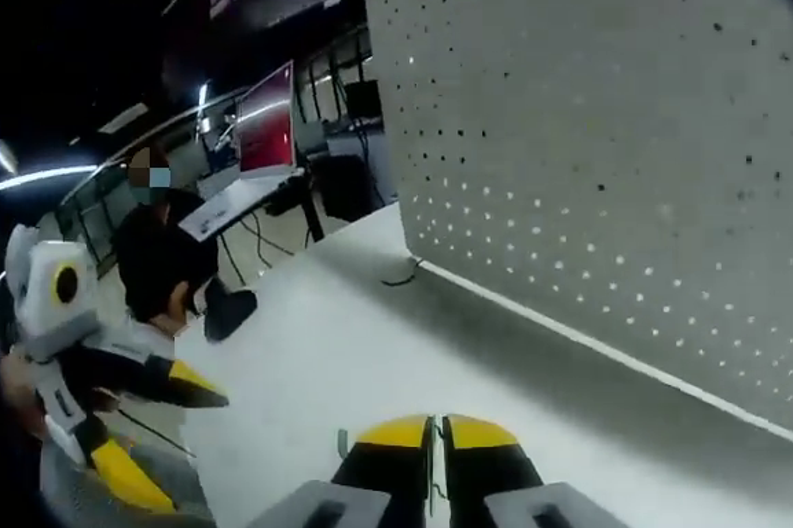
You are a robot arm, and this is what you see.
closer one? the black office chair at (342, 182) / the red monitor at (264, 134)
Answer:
The red monitor
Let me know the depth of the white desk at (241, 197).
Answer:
51.0cm
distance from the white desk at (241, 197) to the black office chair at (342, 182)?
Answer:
210.8cm
